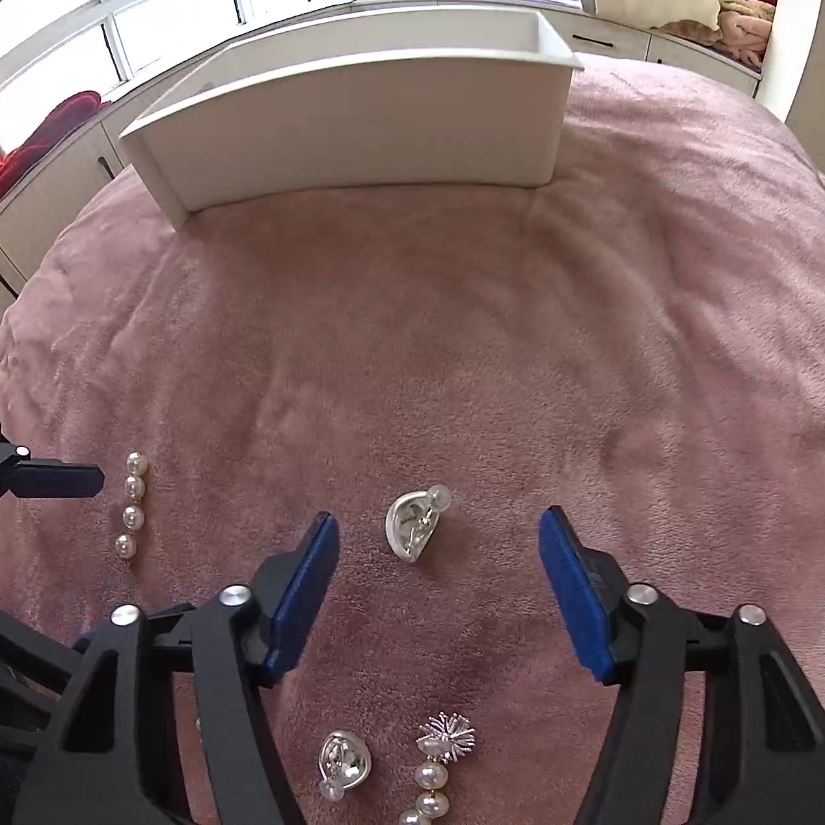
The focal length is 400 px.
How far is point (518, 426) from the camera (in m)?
0.155
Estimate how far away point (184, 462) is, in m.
0.158
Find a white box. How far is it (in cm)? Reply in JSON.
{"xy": [364, 129], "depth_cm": 19.1}
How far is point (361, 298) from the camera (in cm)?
18.7
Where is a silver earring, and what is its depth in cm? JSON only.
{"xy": [413, 522], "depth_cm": 13.8}
